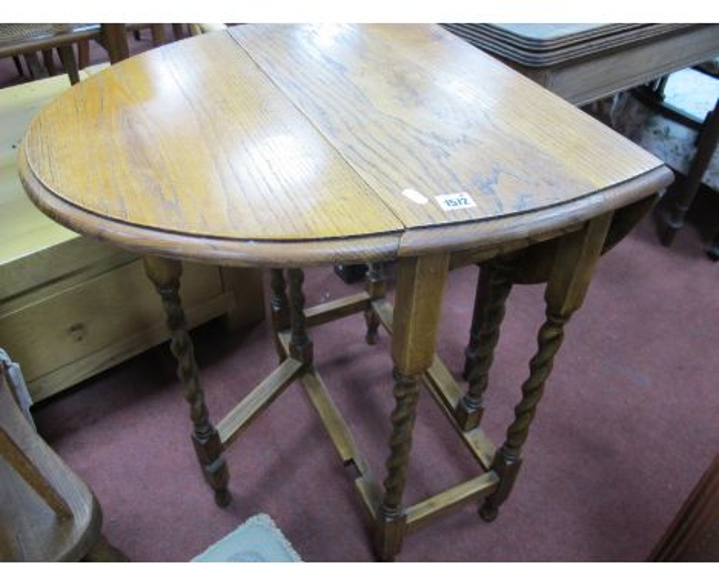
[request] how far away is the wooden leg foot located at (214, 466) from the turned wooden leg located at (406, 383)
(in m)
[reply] approx. 0.71 m
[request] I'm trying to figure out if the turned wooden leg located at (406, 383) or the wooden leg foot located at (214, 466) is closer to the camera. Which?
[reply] the turned wooden leg
